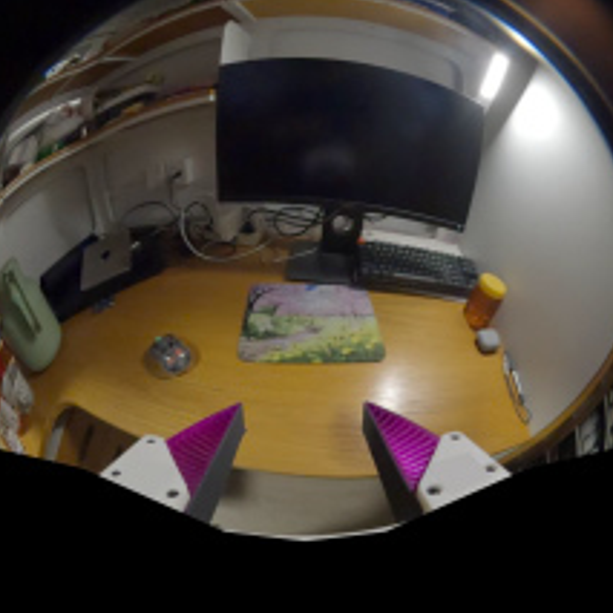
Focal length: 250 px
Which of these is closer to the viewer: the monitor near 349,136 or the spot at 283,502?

the monitor near 349,136

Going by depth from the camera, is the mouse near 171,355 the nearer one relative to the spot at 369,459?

no

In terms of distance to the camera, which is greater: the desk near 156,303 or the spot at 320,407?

Probably the desk near 156,303.

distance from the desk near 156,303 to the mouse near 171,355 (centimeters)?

The distance is about 19.5 centimeters.

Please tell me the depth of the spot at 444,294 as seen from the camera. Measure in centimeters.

The spot at 444,294 sits about 57.9 centimeters away.

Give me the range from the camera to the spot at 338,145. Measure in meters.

The spot at 338,145 sits about 0.403 meters away.

